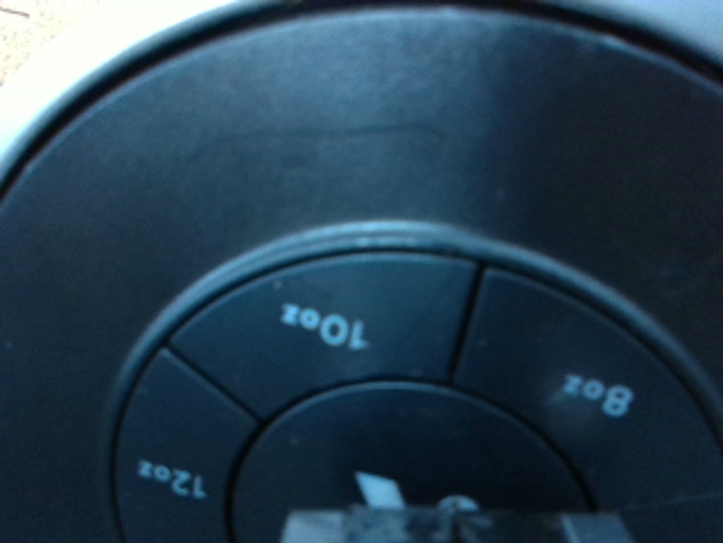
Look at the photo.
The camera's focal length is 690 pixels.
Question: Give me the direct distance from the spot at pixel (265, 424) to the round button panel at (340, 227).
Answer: Best guess: 0.023 metres.

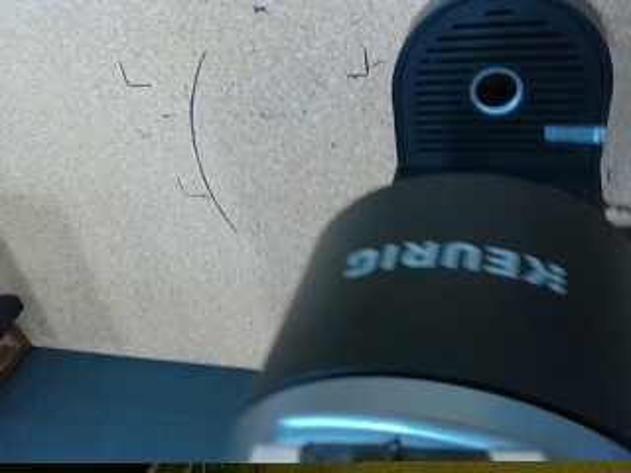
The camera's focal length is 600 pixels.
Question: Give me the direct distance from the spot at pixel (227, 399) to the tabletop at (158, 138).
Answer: Best guess: 0.289 metres.

